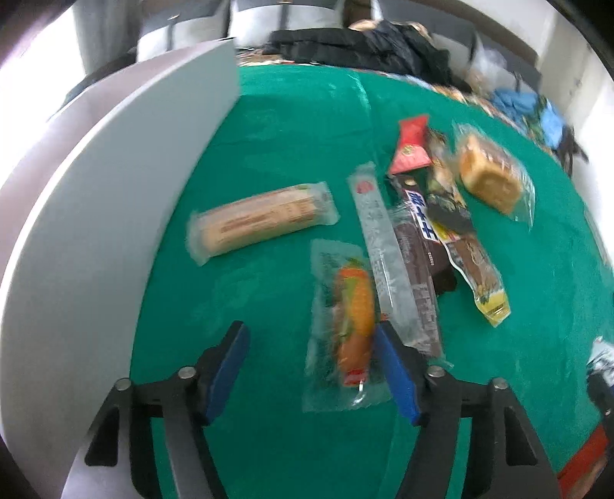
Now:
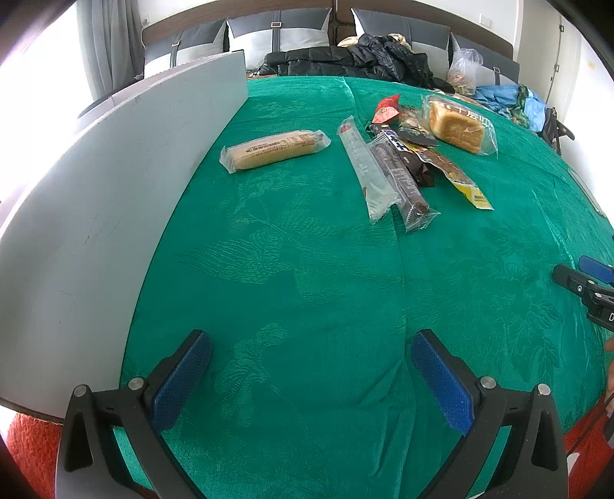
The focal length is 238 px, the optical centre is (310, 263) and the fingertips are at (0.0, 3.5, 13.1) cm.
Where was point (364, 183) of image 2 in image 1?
[387, 308]
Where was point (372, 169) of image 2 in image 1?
[398, 285]
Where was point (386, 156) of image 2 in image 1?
[409, 255]
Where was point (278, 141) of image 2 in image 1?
[267, 211]
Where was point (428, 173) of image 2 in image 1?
[453, 276]
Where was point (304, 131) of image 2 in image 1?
[303, 190]
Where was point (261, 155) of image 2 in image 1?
[242, 237]
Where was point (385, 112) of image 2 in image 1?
[411, 153]
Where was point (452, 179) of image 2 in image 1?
[479, 296]
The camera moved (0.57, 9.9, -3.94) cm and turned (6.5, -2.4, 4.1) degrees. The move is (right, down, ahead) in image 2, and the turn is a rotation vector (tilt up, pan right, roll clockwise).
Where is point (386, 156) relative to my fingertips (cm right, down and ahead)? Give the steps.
Match in image 1: (409, 255)
Lens distortion: too large to triangulate
Depth ≈ 18.2 cm
Right of the camera ≈ 6.5 cm
Down from the camera ≈ -9.2 cm
Offset = (right, down, depth) - fingertips = (6.5, -9.2, 18.2) - (0.0, 3.5, 13.1) = (6.5, -12.7, 5.1) cm
Between the fingers? no
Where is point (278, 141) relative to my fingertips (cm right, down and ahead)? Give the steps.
Match in image 1: (267, 211)
Lens distortion: too large to triangulate
Depth ≈ 19.8 cm
Right of the camera ≈ -3.0 cm
Down from the camera ≈ -11.4 cm
Offset = (right, down, depth) - fingertips = (-3.0, -11.4, 19.8) - (0.0, 3.5, 13.1) = (-3.0, -14.9, 6.7) cm
Between the fingers? no
